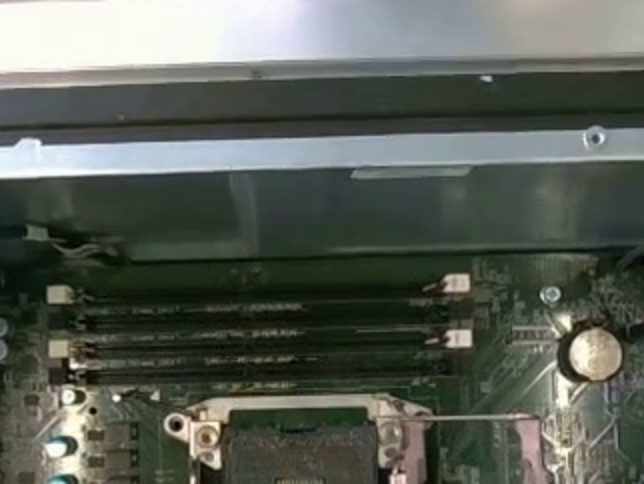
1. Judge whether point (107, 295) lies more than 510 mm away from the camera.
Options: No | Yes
No
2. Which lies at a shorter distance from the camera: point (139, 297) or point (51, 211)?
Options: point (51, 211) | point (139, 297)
point (51, 211)
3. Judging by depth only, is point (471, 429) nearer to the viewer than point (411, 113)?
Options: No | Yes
No
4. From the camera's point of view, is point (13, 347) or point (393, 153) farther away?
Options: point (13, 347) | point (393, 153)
point (13, 347)
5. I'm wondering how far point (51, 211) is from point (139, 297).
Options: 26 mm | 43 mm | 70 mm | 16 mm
70 mm
